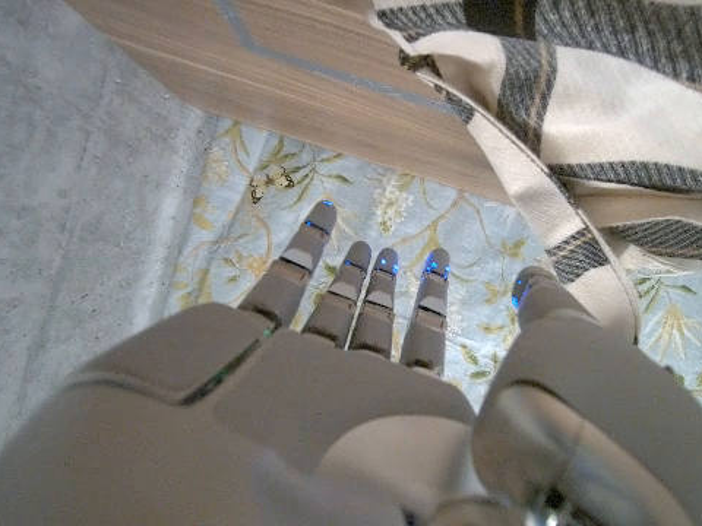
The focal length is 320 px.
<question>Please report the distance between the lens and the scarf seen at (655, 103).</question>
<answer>From the viewpoint of this photo, the scarf seen at (655, 103) is 0.182 m away.</answer>
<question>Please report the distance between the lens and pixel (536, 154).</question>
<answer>From the viewpoint of this photo, pixel (536, 154) is 0.254 m away.</answer>
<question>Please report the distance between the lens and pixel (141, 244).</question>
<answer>From the viewpoint of this photo, pixel (141, 244) is 0.622 m away.</answer>
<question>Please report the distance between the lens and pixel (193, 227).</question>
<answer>From the viewpoint of this photo, pixel (193, 227) is 0.653 m away.</answer>
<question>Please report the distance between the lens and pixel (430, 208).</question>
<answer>From the viewpoint of this photo, pixel (430, 208) is 0.595 m away.</answer>
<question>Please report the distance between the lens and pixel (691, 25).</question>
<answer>From the viewpoint of this photo, pixel (691, 25) is 0.130 m away.</answer>
